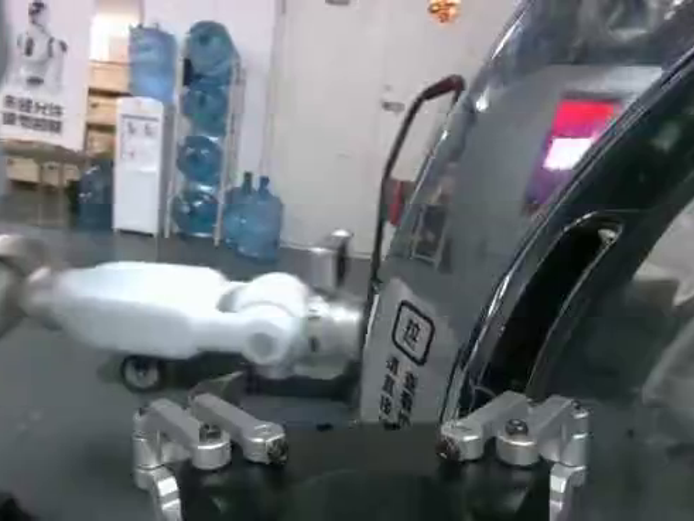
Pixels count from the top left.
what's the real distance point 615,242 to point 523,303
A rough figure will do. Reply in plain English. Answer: A straight line from point 615,242 to point 523,303 would be 4cm long.
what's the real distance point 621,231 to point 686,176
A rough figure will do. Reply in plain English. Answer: A straight line from point 621,231 to point 686,176 would be 3cm long.
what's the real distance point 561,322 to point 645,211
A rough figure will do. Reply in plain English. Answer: A straight line from point 561,322 to point 645,211 would be 5cm long.
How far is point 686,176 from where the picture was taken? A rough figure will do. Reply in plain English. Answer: Seen from the camera, point 686,176 lies at a depth of 17cm.
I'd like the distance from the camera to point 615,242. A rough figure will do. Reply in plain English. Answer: From the viewpoint of this photo, point 615,242 is 17cm away.
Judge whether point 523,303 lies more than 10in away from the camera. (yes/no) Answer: no
